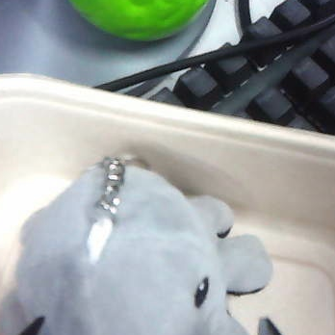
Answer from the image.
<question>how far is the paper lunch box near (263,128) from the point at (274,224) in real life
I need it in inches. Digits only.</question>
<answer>2.0</answer>
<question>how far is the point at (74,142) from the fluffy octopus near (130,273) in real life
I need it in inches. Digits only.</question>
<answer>2.5</answer>
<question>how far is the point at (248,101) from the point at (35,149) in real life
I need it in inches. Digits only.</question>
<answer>3.8</answer>
